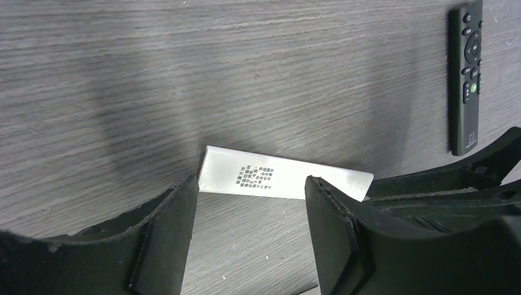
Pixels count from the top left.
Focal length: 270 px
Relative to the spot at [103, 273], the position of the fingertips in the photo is higher.
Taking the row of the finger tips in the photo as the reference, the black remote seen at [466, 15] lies above it.
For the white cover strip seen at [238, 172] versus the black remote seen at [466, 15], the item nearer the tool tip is the white cover strip.
